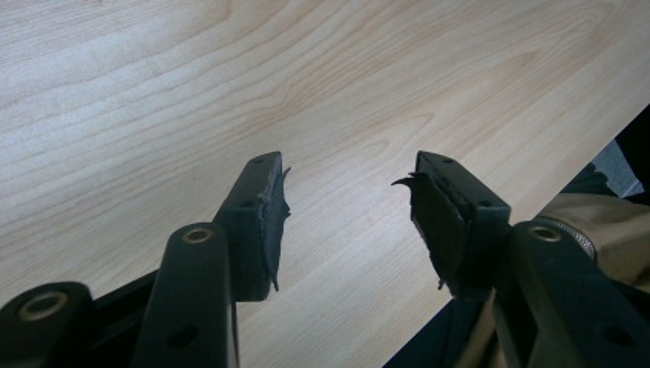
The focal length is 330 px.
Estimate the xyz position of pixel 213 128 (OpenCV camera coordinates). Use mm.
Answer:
(-65, -33, 195)

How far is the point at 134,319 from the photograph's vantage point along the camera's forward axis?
65 millimetres

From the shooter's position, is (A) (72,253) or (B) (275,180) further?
(A) (72,253)

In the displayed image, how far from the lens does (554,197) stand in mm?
300

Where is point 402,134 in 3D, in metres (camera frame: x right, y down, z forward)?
(0.058, -0.036, 0.245)

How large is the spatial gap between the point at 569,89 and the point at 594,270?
0.344 meters

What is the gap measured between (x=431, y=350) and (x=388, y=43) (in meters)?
0.270

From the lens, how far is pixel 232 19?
0.675ft

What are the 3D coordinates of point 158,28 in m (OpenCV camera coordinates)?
(-0.095, -0.089, 0.190)

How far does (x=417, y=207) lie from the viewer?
0.107 meters

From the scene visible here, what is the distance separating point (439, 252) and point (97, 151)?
174 mm

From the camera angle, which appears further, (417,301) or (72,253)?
(417,301)

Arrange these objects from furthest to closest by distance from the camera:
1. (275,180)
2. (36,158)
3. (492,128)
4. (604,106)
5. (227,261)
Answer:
(604,106) → (492,128) → (36,158) → (275,180) → (227,261)

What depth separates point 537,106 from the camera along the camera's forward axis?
0.998 feet

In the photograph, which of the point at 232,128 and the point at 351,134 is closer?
the point at 232,128

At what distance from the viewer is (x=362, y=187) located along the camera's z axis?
0.749ft

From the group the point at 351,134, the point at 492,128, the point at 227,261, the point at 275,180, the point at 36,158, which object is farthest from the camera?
the point at 492,128

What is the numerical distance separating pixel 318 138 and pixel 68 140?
137 mm

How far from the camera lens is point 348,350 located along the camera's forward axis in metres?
0.213

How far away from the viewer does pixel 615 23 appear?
366 mm

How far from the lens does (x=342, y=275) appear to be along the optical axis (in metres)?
0.217

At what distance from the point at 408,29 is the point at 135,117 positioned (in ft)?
0.665

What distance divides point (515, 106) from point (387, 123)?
0.138 meters
